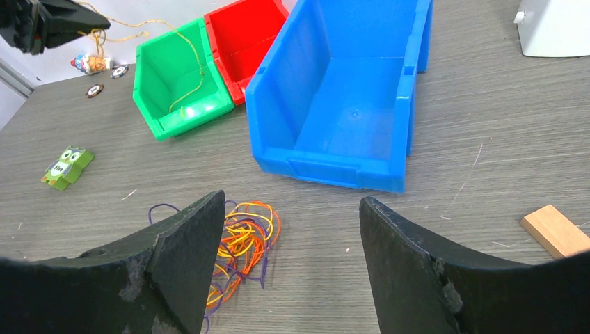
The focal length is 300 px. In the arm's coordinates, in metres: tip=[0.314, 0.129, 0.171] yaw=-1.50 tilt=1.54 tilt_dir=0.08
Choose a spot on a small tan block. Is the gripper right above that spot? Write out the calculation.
Small tan block: at (558, 234)
Where the gripper would land: (345, 289)
Error right in the picture ≈ 0.173 m
Error up in the picture ≈ 0.025 m
Picture right, in the arm's axes = (cos(yaw), sin(yaw)) = (cos(-1.50), sin(-1.50)) = (0.071, -0.997)
Picture up, in the arm's axes = (-sin(yaw), cos(yaw)) = (0.997, 0.071)
Move = error right · picture right + error up · picture up = 0.173 · (0.071, -0.997) + 0.025 · (0.997, 0.071) = (0.037, -0.171) m
New position = tip + move = (0.314, 0.129) + (0.037, -0.171) = (0.351, -0.042) m
Length of the move = √(0.037² + (-0.171)²) = 0.175 m
Lined up (within 0.02 m)? 0.175 ≥ 0.02, so no
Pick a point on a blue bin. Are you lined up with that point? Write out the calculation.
Blue bin: at (330, 90)
Where the gripper would land: (345, 289)
Error right in the picture ≈ 0.007 m, ignoring height (the point only appears left of the landing spot because of the viewpoint)
Error up in the picture ≈ 0.260 m
Picture right, in the arm's axes = (cos(yaw), sin(yaw)) = (cos(-1.50), sin(-1.50)) = (0.071, -0.997)
Picture up, in the arm's axes = (-sin(yaw), cos(yaw)) = (0.997, 0.071)
Move = error right · picture right + error up · picture up = 0.007 · (0.071, -0.997) + 0.260 · (0.997, 0.071) = (0.260, 0.011) m
New position = tip + move = (0.314, 0.129) + (0.260, 0.011) = (0.574, 0.140) m
Length of the move = √(0.260² + 0.011²) = 0.260 m
Lined up (within 0.02 m)? 0.260 ≥ 0.02, so no
